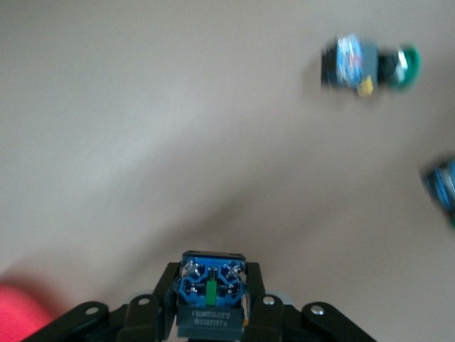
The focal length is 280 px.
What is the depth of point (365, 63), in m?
0.244
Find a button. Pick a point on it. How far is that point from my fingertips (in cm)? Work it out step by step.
Where the fingertips would meet: pixel (212, 278), depth ≈ 16.4 cm
Button: pixel (212, 293), depth ≈ 14.4 cm
Ahead = object depth − fingertip depth = 14.4 − 16.4 = -2.0 cm
Right of the fingertips ≈ 0.1 cm
Down from the fingertips ≈ 0.1 cm
Distance = √(ahead² + right² + down²) = √((-2.0)² + 0.1² + 0.1²) = 2.0 cm
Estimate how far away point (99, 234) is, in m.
0.232
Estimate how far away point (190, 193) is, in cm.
24.4
